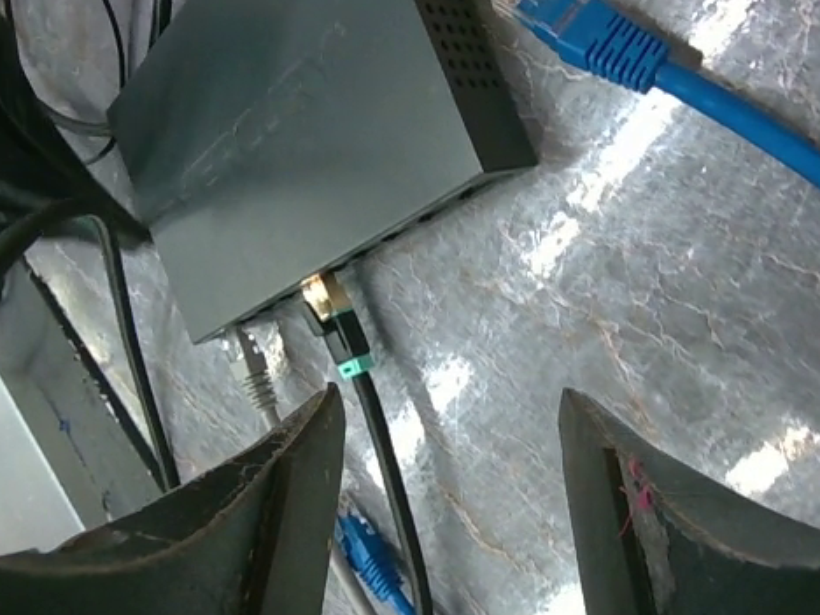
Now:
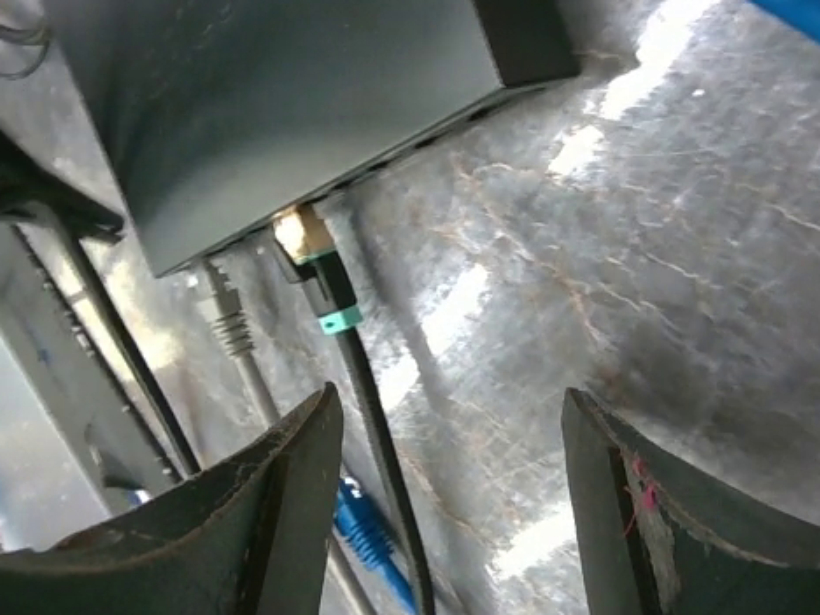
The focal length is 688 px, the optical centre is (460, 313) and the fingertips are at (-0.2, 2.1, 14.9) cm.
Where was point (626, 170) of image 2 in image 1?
[647, 230]
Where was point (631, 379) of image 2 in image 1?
[654, 402]
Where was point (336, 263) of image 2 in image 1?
[353, 320]
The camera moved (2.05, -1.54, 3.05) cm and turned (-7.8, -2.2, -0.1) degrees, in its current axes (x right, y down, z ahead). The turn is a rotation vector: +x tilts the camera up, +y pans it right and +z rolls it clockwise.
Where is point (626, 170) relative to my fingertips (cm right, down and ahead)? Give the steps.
Match in image 1: (647, 230)
Lens distortion: small
With the camera's turn undone = (647, 230) rotated by (7.8, 2.2, 0.1) degrees = (681, 132)
Disparity in x = 681 - 626 = 55 px
Pixels from centre = 681 - 460 = 221 px
Depth = (focal length · move right - pixels from centre · move ahead) / disparity = (688 · 2.05 - 221 · 3.05) / 55 = (1410.4 - 674.05) / 55 = 736.35 / 55 = 13.4 cm
Right of the camera = (x - centre x) · depth / focal length = (626 - 460) · 13.4 / 688 = 3.2 cm
Down from the camera = (y - centre y) · depth / focal length = (170 - 313) · 13.4 / 688 = -2.8 cm
From the fingertips = (right, down, depth) - fingertips = (3.2, -2.8, 13.4) - (-0.2, 2.1, 14.9) = (3.4, -4.9, -1.5) cm
If I closed now, would that point be between the fingertips? no
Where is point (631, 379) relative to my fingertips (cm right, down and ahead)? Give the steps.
Match in image 1: (654, 402)
Lens distortion: small
With the camera's turn undone = (654, 402) rotated by (7.8, 2.2, 0.1) degrees = (681, 309)
Disparity in y = 309 - 379 = -70 px
Pixels from centre = 309 - 313 = -4 px
Depth = (focal length · move down - pixels from centre · move ahead) / disparity = (688 · (-1.54) - (-4) · 3.05) / (-70) = (-1059.52 - (-12.2)) / (-70) = -1047.32 / (-70) = 15.0 cm
Right of the camera = (x - centre x) · depth / focal length = (631 - 460) · 15.0 / 688 = 3.7 cm
Down from the camera = (y - centre y) · depth / focal length = (379 - 313) · 15.0 / 688 = 1.4 cm
From the fingertips = (right, down, depth) - fingertips = (3.7, 1.4, 15.0) - (-0.2, 2.1, 14.9) = (3.9, -0.7, 0.1) cm
If I closed now, would that point be between the fingertips? maybe
